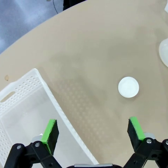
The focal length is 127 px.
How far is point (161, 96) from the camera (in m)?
0.319
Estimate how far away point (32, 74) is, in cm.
25.9
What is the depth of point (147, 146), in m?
0.087
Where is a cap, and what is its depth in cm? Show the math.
Location: (128, 87)
Edges: (128, 76), (128, 97)
Span in pixels = 97 − 76 = 21 px
True span ≈ 5.4 cm
Depth = focal length × true span ÷ span in pixels = 127 × 5.4 ÷ 21 = 32.7 cm
